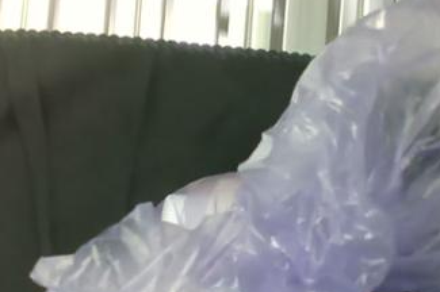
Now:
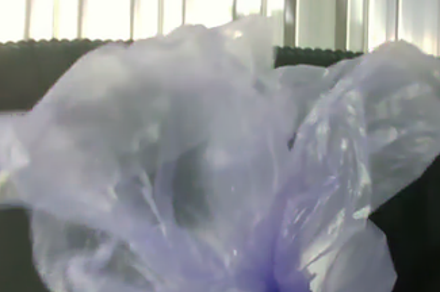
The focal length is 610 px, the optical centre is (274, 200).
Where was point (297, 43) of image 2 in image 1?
[284, 48]
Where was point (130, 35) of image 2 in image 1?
[104, 30]
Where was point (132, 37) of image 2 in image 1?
[106, 32]
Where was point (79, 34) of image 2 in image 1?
[49, 26]
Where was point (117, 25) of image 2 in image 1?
[91, 18]
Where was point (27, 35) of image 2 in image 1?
out of view
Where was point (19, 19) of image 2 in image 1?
out of view
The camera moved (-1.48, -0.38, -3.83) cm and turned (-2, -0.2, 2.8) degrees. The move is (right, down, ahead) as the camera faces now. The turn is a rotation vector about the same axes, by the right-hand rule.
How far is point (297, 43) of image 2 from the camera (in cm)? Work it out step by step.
In image 1: (284, 48)
Lens distortion: small
With the camera's turn undone = (284, 48) rotated by (2, 0.2, -2.8) degrees = (278, 25)
Shift in x = 278 - 297 = -19 px
Pixels from centre = 278 - 274 = 4 px
Depth = (focal length · move right - pixels from centre · move ahead) / shift = (610 · (-1.48) - 4 · (-3.83)) / (-19) = (-902.8 - (-15.32)) / (-19) = -887.48 / (-19) = 46.7 cm
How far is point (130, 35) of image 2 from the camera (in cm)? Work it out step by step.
In image 1: (104, 30)
Lens distortion: small
With the camera's turn undone = (104, 30) rotated by (2, 0.2, -2.8) degrees = (96, 16)
Shift in x = 96 - 130 = -34 px
Pixels from centre = 96 - 274 = -178 px
Depth = (focal length · move right - pixels from centre · move ahead) / shift = (610 · (-1.48) - (-178) · (-3.83)) / (-34) = (-902.8 - 681.74) / (-34) = -1584.54 / (-34) = 46.6 cm
